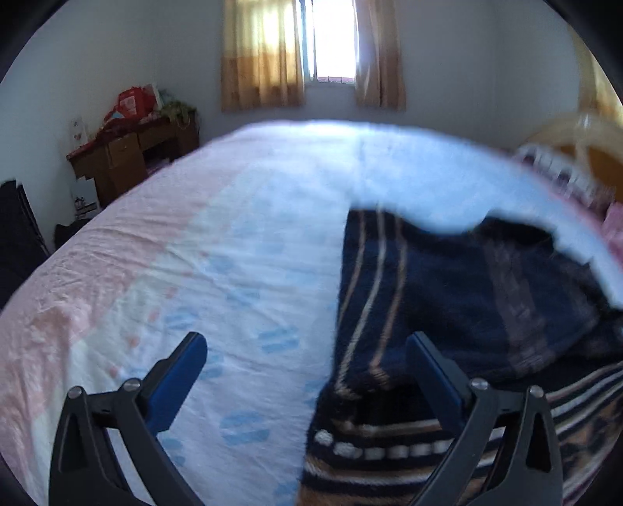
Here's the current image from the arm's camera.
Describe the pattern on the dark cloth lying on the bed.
light and brown stripes

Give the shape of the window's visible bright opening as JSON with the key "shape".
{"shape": "rectangular"}

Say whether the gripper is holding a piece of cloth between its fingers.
No, there is nothing held between the gripper's fingers.

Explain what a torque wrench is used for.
A torque wrench is used to tighten a bolt or nut to a specific torque.

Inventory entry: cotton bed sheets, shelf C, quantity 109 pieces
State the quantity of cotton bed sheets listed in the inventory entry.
109 pieces

What's the length of the vector from the point at (x=449, y=276) to the point at (x=304, y=326) (metres)? Leave out the unit.
0.135

